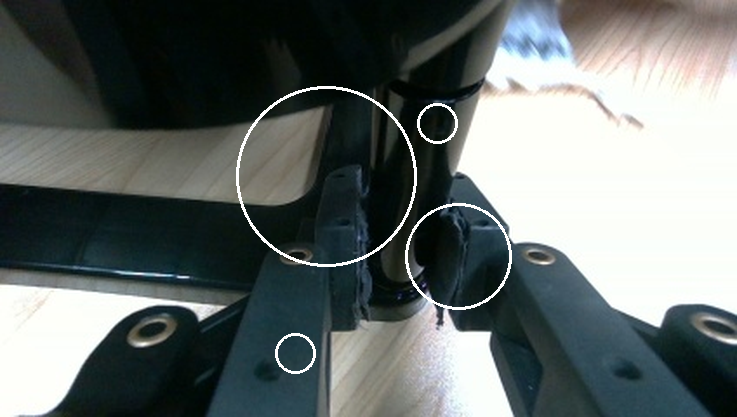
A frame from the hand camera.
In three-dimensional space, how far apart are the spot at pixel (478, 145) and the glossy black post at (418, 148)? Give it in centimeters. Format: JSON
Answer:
{"value_cm": 8.8}
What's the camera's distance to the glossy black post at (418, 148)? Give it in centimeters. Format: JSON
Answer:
{"value_cm": 7.0}
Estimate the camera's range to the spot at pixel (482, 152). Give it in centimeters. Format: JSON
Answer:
{"value_cm": 14.8}
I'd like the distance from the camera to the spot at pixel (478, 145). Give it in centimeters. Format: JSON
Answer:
{"value_cm": 15.0}
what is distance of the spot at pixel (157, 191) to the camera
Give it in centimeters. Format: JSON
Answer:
{"value_cm": 13.5}
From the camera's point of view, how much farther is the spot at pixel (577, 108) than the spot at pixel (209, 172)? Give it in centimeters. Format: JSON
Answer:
{"value_cm": 2.2}
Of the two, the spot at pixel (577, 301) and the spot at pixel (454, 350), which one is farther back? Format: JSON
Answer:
{"value": "spot at pixel (454, 350)"}
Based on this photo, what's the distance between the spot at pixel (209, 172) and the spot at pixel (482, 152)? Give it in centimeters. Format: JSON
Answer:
{"value_cm": 10.5}
